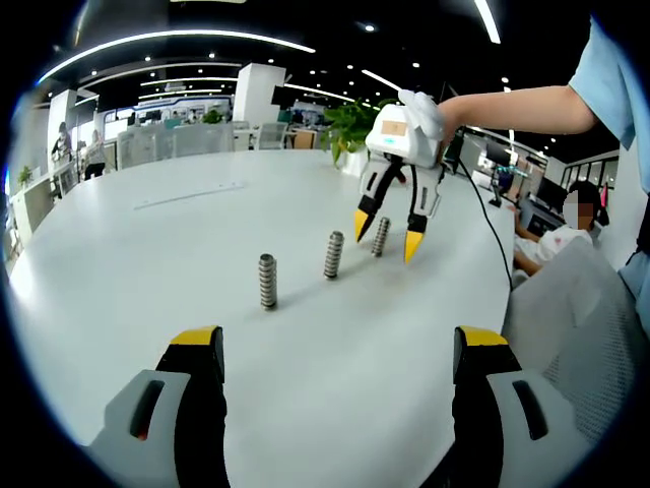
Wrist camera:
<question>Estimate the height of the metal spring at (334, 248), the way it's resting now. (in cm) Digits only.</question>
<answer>5.6</answer>
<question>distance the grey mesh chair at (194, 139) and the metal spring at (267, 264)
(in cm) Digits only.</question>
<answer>105.9</answer>
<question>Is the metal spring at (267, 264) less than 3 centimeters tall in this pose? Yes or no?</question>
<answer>no</answer>
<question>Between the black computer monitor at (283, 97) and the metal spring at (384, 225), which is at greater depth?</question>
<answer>black computer monitor</answer>
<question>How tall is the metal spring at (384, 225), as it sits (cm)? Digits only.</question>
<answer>5.3</answer>
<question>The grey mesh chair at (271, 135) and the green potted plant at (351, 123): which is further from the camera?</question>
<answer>grey mesh chair</answer>
